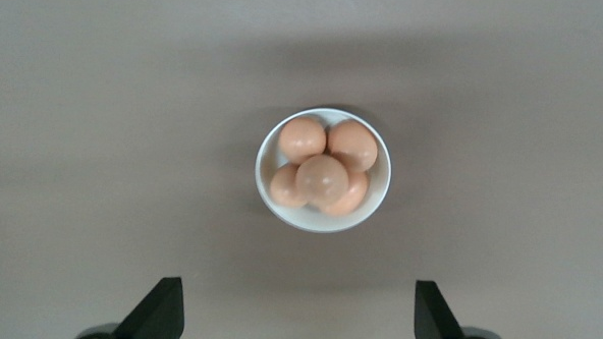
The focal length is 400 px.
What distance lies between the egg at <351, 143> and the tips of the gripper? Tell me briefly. Roughly 190 mm.
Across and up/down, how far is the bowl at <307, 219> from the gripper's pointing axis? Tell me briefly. Move the gripper 8 mm left and 35 mm down.
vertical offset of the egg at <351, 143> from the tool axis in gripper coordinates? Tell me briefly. Move 41 mm up.
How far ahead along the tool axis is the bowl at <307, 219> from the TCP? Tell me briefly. Looks like 209 mm.
